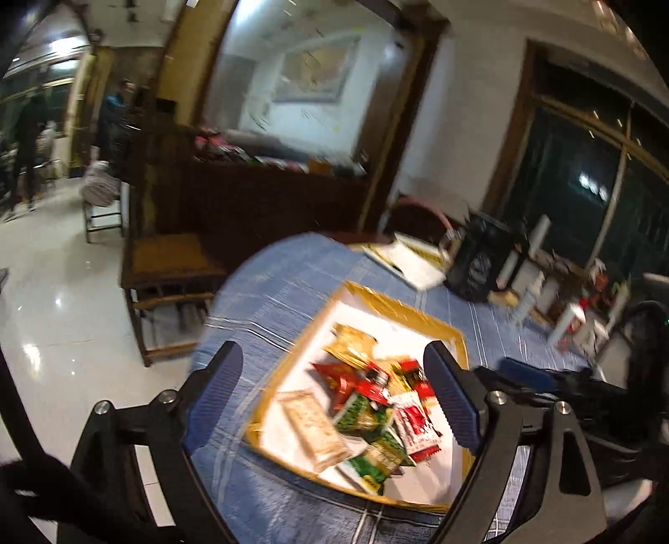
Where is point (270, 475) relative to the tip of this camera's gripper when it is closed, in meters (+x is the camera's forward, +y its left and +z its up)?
(0.044, 0.055, -0.144)

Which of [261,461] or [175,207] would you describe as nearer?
[261,461]

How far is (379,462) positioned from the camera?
192mm

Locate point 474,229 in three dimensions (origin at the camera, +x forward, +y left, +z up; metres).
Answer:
(0.610, -0.385, 0.127)

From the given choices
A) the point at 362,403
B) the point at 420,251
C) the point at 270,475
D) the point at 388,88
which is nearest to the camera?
the point at 270,475

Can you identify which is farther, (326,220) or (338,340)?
(326,220)

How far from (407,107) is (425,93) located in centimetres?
29.1

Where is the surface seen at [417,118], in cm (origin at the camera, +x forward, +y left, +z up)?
(168.5, -67.9, 124.7)

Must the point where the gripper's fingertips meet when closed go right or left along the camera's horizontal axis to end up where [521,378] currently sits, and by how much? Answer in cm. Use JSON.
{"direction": "right", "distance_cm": 15.3}

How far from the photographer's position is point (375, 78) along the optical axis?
1.552 metres

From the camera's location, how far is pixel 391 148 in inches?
69.29

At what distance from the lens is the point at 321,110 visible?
138.7 cm

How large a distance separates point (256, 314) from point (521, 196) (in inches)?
75.54

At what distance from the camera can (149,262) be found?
32.44 inches

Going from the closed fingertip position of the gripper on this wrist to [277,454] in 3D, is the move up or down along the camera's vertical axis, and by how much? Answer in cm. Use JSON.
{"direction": "down", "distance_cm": 13.1}

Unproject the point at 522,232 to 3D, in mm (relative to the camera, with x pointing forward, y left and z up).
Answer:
(1405, -1322, 305)

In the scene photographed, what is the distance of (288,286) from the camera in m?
0.452

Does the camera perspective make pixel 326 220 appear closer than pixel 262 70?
No

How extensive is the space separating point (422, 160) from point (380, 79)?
742 mm

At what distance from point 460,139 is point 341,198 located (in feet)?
3.478

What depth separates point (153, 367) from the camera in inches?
36.79

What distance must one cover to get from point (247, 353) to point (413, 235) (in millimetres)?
1852

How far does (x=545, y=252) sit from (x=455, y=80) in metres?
1.487

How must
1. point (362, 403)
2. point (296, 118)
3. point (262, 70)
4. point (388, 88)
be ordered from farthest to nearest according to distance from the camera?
1. point (388, 88)
2. point (296, 118)
3. point (262, 70)
4. point (362, 403)

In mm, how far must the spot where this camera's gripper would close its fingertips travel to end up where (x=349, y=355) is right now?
179

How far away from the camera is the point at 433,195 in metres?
1.856

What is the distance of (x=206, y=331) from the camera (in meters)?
0.355
